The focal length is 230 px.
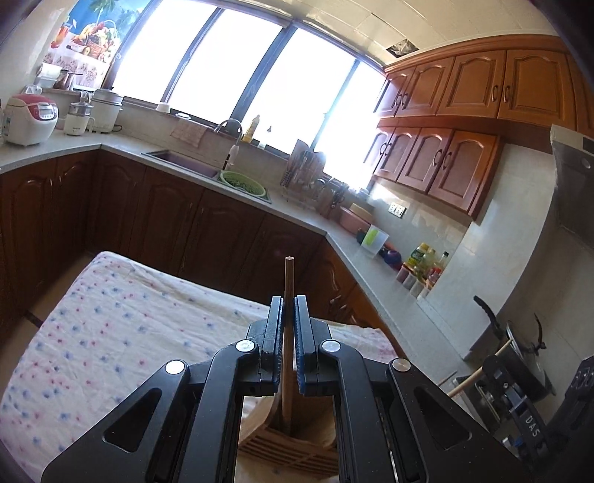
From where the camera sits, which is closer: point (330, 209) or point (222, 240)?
point (222, 240)

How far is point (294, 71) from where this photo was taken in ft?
4.859

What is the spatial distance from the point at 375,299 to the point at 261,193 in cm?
90.9

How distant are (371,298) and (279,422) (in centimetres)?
67.0

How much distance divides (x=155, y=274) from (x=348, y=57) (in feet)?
7.029

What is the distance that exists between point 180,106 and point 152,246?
116.2 cm

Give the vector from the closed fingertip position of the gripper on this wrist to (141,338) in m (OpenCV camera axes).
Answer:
(-0.222, 0.110, 0.151)

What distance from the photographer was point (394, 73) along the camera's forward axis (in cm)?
134.3

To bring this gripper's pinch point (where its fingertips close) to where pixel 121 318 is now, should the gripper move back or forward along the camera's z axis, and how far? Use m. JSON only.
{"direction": "forward", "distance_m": 0.159}

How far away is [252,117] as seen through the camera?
1.585 meters

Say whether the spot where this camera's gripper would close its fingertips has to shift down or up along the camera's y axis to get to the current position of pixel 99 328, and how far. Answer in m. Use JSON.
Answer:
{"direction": "down", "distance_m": 0.094}

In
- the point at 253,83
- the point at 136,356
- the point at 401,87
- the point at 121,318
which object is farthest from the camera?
the point at 253,83

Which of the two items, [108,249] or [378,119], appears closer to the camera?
[108,249]

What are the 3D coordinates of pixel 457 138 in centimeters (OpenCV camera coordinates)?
(86.7, -53.6, 82.6)

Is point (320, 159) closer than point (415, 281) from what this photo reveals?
No

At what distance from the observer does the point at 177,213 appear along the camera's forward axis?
3.647 feet

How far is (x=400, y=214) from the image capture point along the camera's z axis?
1507 millimetres

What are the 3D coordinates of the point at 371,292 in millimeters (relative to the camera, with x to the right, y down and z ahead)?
(306, 173, 771)

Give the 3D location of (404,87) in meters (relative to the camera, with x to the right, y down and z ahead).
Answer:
(0.838, -1.106, 1.179)

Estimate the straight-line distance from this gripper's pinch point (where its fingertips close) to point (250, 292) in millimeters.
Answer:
1290

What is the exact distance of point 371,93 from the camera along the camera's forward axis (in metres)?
1.612

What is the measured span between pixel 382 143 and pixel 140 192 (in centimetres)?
163.7

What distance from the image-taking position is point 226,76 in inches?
56.16

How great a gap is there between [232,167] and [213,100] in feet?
2.083

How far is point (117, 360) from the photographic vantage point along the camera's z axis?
0.223 meters

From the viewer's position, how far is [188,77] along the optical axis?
1.371 meters

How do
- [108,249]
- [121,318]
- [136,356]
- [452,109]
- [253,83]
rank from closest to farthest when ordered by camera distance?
[136,356] < [121,318] < [452,109] < [108,249] < [253,83]
